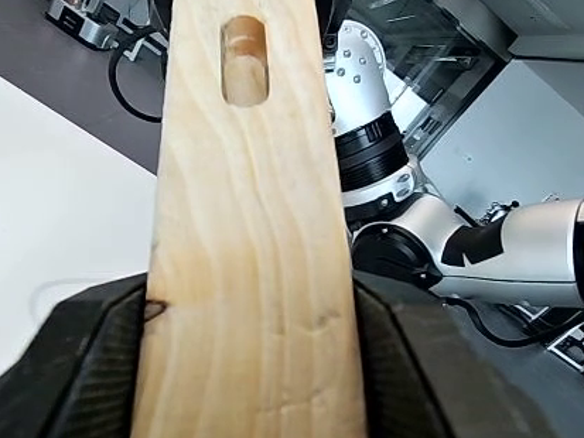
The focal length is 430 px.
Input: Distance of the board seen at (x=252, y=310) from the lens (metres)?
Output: 0.078 m
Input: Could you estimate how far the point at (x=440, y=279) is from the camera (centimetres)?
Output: 30.9 cm
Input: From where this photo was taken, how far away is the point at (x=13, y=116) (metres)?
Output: 0.444 m
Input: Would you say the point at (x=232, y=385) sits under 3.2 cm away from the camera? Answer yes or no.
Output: no
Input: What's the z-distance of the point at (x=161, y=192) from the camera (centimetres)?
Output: 8.7 cm
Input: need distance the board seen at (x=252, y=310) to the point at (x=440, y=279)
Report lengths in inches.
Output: 10.1 in
